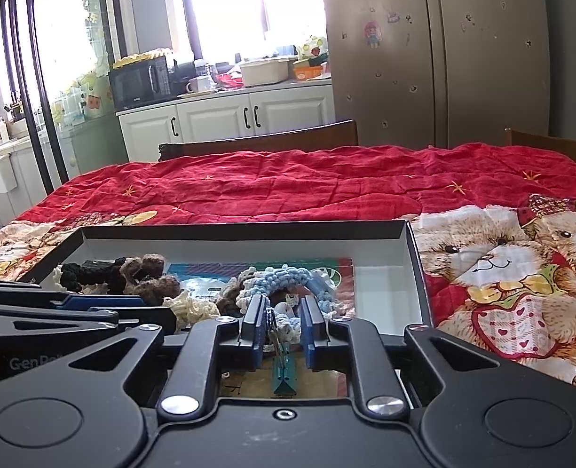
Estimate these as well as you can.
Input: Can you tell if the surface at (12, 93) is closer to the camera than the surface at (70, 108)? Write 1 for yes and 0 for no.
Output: 0
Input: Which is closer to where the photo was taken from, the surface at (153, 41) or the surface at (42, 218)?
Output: the surface at (42, 218)
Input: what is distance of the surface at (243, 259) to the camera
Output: about 0.29 meters
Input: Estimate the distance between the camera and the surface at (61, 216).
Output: about 0.47 meters
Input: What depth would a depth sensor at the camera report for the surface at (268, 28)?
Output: about 1.92 meters
